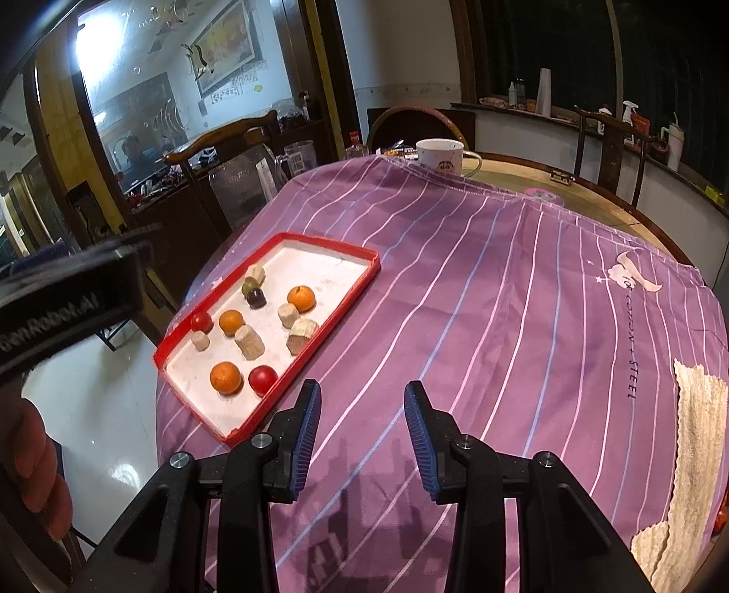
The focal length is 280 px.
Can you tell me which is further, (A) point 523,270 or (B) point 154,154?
(B) point 154,154

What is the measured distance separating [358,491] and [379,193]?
0.516 m

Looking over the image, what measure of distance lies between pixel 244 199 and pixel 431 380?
81.3 centimetres

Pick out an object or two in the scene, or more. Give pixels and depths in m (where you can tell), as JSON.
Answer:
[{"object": "red-rimmed white tray", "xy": [372, 269], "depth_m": 0.351}, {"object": "round wooden table", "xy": [592, 196]}, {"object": "white mug", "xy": [440, 158], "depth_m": 0.476}, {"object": "green fruit", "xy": [248, 288], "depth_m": 0.380}, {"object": "beige towel", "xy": [697, 438]}]

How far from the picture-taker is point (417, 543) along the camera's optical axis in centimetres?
16.3

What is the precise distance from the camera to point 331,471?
0.218 metres

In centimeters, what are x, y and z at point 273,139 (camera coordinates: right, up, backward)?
(-31.8, 64.1, -84.8)

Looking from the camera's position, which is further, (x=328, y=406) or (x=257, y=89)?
(x=257, y=89)

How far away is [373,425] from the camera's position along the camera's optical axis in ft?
0.801

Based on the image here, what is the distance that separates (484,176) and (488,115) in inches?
41.61

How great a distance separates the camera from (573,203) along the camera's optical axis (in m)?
0.470

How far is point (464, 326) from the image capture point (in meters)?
0.300

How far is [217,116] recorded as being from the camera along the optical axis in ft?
3.405

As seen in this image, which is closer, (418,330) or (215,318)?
(418,330)

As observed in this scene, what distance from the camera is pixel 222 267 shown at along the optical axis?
47.4 centimetres

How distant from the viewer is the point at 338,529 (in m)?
0.180

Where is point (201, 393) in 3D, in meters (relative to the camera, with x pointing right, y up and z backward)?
(-0.192, -0.095, -0.291)

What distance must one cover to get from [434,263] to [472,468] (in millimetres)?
340
